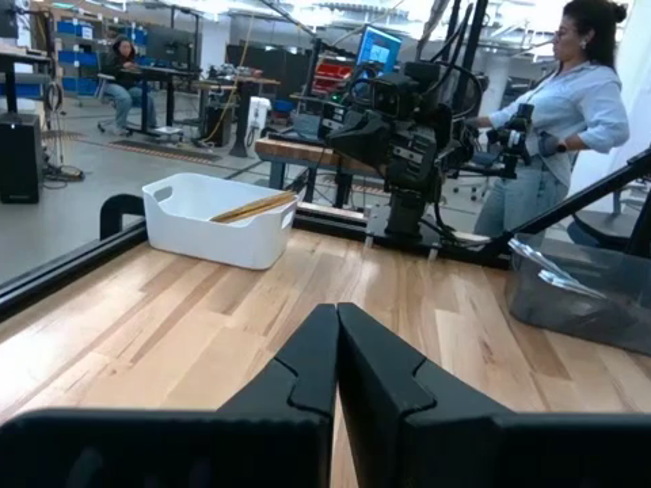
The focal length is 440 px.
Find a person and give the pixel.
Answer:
[555,100]

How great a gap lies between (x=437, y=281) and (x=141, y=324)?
0.42m

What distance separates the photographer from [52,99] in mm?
4644

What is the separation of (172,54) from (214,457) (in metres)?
5.58

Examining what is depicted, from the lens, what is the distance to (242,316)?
468mm

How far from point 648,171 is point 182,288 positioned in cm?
68.2

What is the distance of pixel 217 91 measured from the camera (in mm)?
5376

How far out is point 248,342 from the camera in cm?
42.6

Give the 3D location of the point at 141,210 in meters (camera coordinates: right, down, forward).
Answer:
(-0.278, -0.050, 0.648)

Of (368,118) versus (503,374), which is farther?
(368,118)

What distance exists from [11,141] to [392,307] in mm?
3554

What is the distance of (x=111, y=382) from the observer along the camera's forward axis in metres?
0.34

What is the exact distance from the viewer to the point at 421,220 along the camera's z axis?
0.76 meters

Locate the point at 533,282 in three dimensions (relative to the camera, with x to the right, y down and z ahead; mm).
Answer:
(251, 47, 545)

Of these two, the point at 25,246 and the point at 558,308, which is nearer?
the point at 558,308

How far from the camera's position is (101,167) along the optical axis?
437.2 cm

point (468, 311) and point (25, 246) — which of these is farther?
point (25, 246)

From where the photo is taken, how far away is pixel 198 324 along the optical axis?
439 mm
